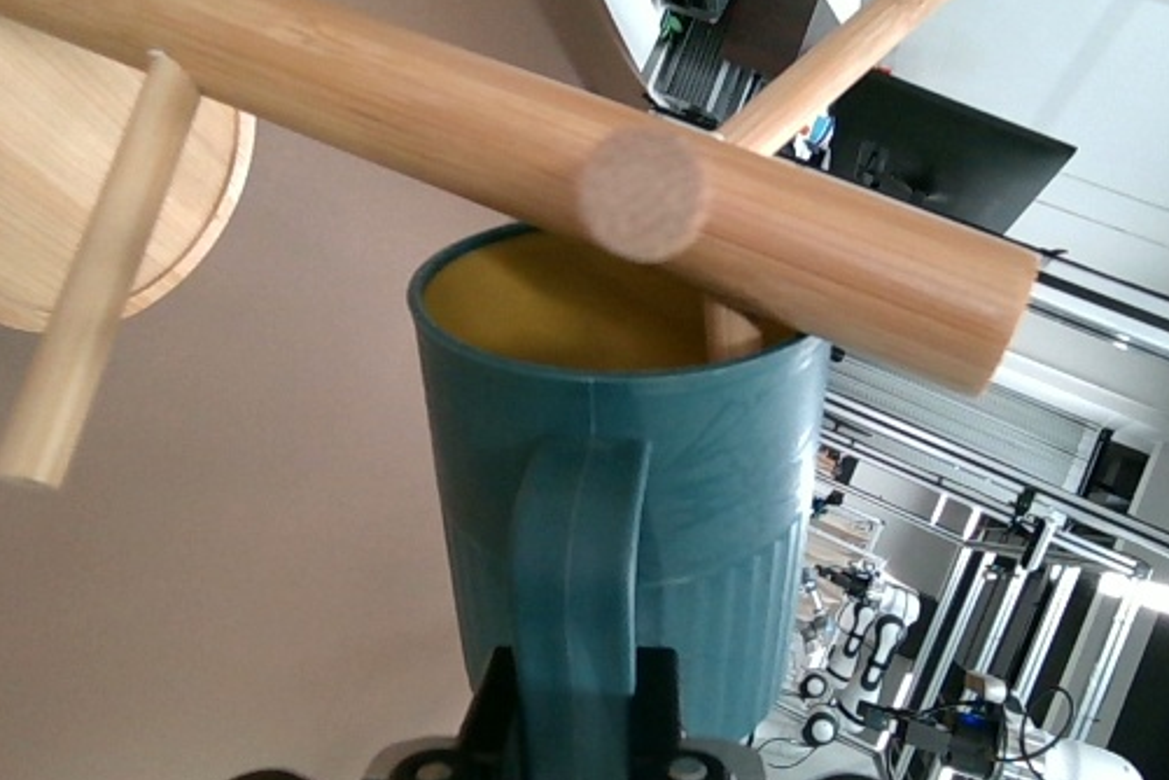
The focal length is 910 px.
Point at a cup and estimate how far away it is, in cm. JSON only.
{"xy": [626, 479], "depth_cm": 12.9}
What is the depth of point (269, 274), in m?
0.428
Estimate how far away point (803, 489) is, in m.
0.159
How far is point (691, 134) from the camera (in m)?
0.144
